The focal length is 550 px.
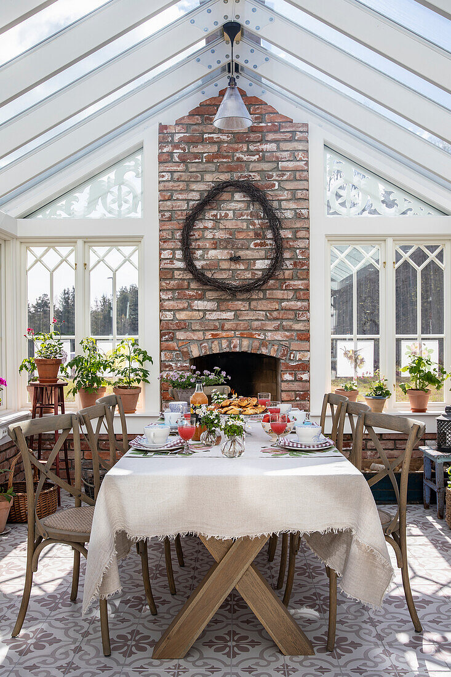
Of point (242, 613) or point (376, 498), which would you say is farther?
point (376, 498)

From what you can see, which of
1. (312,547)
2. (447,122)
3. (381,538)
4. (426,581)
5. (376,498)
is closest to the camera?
(381,538)

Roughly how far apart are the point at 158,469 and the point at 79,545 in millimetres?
650

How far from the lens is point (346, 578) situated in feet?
7.37

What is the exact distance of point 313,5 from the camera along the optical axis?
3168mm

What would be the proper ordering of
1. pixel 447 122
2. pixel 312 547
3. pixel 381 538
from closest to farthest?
1. pixel 381 538
2. pixel 312 547
3. pixel 447 122

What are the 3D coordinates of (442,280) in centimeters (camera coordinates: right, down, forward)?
(193, -52, 492)

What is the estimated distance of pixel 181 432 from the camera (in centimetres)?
259

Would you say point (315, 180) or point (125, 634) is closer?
point (125, 634)

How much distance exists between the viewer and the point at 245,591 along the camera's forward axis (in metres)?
2.28

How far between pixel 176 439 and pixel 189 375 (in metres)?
1.66

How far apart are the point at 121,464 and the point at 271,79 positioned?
134 inches

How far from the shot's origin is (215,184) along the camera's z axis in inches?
188

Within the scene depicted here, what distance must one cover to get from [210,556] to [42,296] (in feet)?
9.13

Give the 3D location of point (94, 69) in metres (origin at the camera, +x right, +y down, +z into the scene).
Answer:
(-0.88, -1.81, 3.72)

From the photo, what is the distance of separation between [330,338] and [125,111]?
2525mm

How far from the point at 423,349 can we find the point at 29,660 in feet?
12.7

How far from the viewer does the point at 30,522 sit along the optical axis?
248 cm

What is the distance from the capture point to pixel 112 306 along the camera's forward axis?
4.95 m

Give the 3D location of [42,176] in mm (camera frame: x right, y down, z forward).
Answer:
(-1525, -1353, 4617)

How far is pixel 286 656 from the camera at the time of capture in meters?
2.30

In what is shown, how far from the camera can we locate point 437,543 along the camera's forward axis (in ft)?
11.7

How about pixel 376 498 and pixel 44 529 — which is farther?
pixel 376 498
